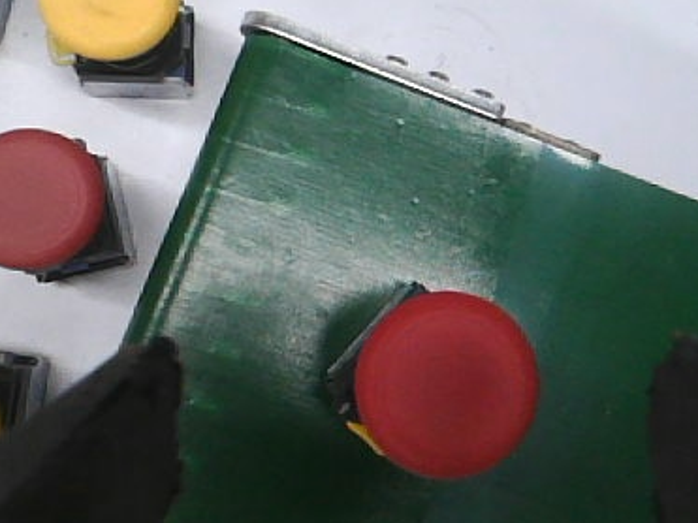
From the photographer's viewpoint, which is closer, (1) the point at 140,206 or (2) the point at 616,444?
(2) the point at 616,444

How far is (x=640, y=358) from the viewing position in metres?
0.269

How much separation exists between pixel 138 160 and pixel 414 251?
116mm

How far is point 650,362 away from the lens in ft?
0.883

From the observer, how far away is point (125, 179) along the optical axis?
1.073ft

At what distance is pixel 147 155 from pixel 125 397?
0.235 m

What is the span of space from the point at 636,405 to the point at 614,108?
0.126m

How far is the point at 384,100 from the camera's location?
10.46 inches

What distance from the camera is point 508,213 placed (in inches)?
10.54

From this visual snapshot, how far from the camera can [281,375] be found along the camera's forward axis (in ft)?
0.855

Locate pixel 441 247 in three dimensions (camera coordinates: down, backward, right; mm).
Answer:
(-4, -266, 27)

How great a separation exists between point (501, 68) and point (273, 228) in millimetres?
127

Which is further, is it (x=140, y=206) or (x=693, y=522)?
(x=140, y=206)

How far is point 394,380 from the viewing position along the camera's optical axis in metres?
0.190

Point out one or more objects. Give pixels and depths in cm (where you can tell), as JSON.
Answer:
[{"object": "green belt", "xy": [663, 330]}, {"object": "red button", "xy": [446, 384], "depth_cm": 19.0}]

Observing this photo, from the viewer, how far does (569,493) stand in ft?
0.871

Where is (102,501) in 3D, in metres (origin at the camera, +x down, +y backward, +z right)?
(0.024, -0.096, -0.024)

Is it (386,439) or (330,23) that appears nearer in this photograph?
(386,439)
